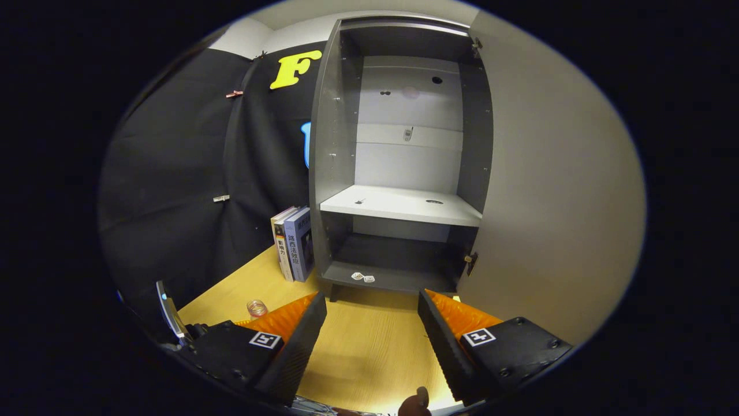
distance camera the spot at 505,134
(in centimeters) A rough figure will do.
24 centimeters.
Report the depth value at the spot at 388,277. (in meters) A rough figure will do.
Roughly 0.44 meters.
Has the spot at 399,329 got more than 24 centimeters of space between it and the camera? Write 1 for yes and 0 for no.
1
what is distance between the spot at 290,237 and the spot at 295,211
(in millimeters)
Best guess: 114 millimeters.
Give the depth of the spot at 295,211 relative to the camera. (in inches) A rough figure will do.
It's 22 inches away.
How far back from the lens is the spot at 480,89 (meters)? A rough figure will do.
The spot at 480,89 sits about 0.32 meters away.
